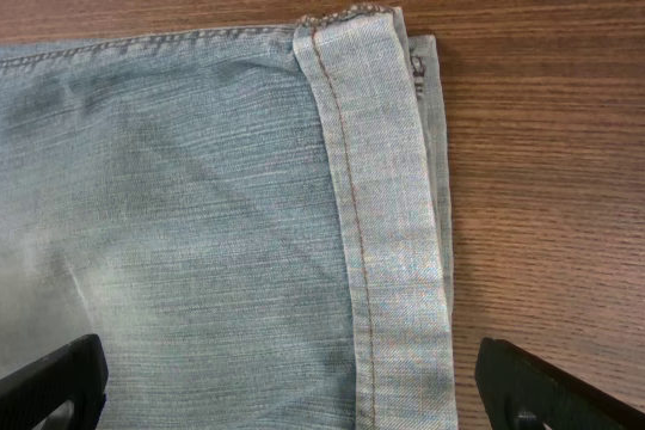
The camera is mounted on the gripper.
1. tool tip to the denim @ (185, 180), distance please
roughly 10.2 cm
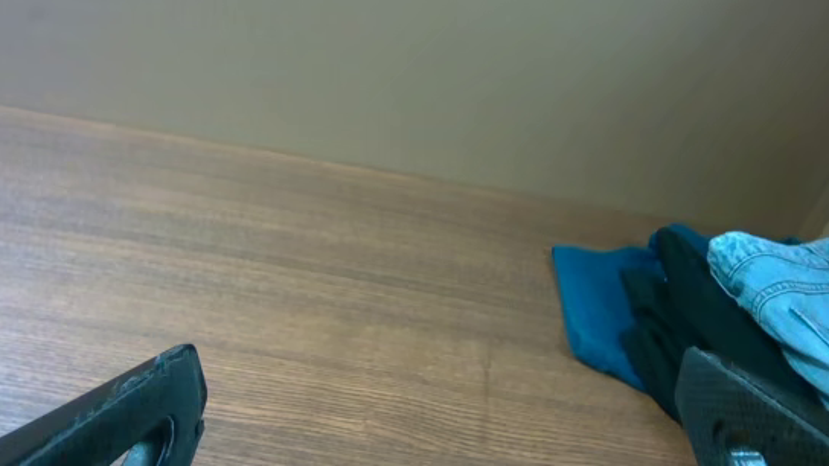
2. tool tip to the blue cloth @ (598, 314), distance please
roughly 35.8 cm
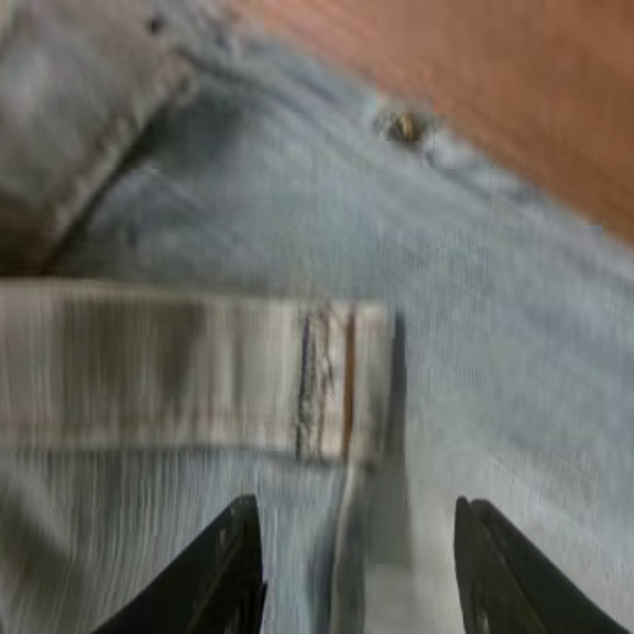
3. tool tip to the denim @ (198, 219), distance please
roughly 9.7 cm
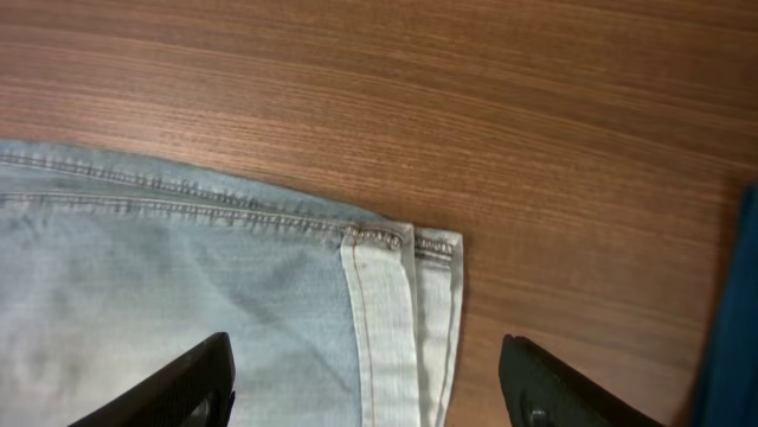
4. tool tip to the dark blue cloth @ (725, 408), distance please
roughly 22.5 cm
